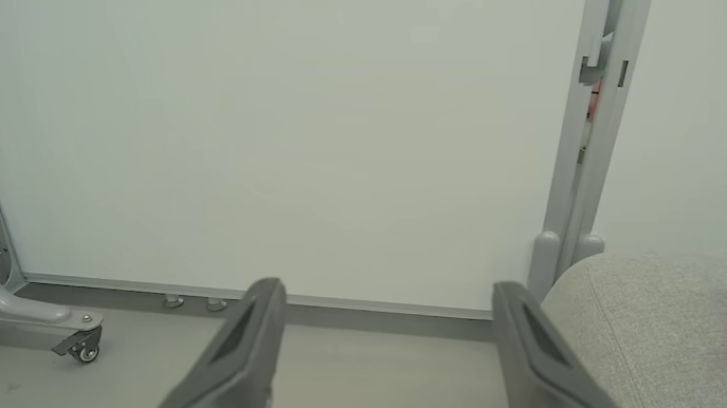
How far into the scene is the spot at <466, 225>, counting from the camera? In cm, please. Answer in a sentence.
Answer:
It's about 82.1 centimetres away.
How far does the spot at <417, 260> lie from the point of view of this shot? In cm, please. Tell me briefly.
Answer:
Somewhere near 85.4 centimetres.
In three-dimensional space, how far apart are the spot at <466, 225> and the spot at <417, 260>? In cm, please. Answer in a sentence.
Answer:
It comes to 10.0 centimetres.
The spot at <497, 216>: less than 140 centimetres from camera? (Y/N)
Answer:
Y
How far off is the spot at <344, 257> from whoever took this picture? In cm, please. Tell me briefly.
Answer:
Estimated at 86.8 centimetres.
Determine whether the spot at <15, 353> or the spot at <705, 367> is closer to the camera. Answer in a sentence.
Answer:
The closer one is the spot at <705, 367>.
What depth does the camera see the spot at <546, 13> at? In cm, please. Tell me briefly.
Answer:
Approximately 70.3 centimetres.
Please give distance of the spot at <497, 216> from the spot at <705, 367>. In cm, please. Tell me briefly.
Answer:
Roughly 47.4 centimetres.
